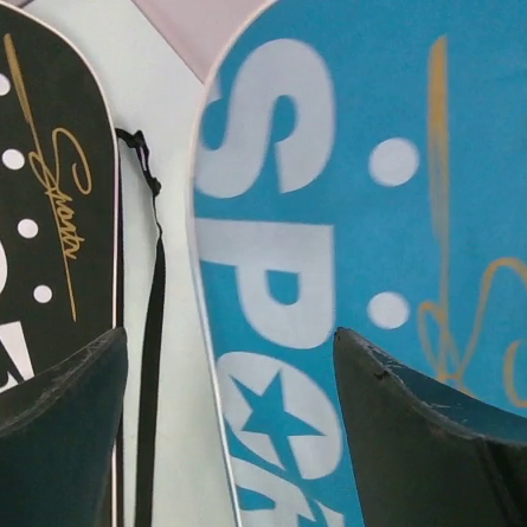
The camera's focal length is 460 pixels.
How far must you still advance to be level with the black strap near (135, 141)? about 36.2 cm
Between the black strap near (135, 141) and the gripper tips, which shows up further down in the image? the gripper tips
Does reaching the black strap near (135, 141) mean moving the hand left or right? left
